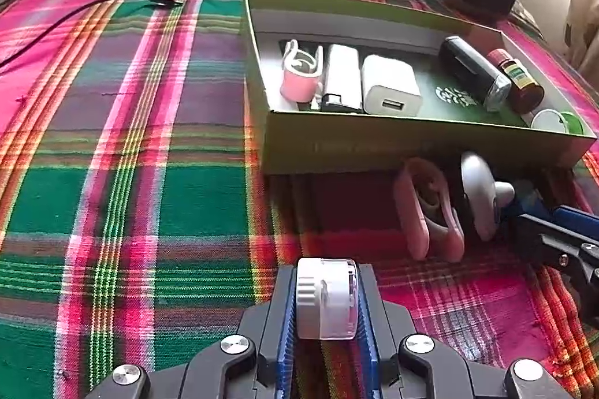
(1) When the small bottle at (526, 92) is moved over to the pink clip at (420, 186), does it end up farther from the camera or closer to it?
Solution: Closer
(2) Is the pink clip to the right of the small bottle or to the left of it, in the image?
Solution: Left
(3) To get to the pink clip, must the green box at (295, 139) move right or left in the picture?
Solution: Right
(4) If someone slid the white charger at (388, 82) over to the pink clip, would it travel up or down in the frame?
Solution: Down
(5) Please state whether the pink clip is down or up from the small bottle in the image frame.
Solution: Down
